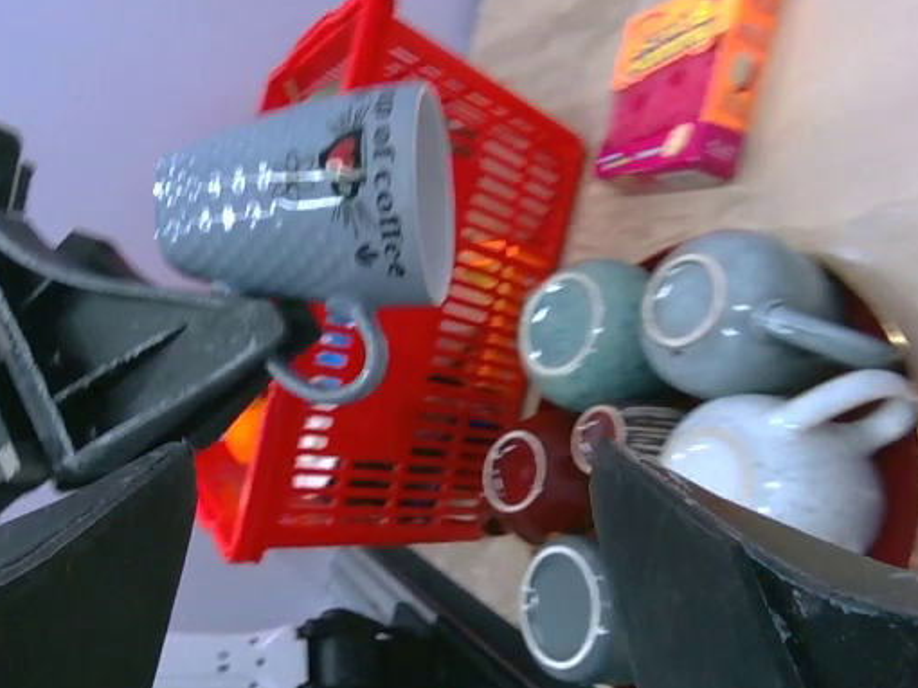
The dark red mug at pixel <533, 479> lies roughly 33.7 cm from the fingertips.
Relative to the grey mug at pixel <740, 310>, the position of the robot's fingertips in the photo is lower.
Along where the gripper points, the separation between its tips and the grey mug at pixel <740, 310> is 16.7 cm.
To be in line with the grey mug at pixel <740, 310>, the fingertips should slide 17.4 cm to the right.
